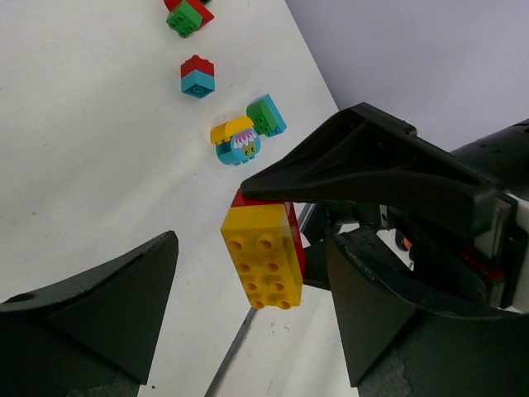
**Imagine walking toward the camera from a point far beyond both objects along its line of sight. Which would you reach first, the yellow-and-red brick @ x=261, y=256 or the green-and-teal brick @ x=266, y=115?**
the green-and-teal brick

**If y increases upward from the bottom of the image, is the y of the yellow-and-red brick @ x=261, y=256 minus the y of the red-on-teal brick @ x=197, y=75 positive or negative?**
negative

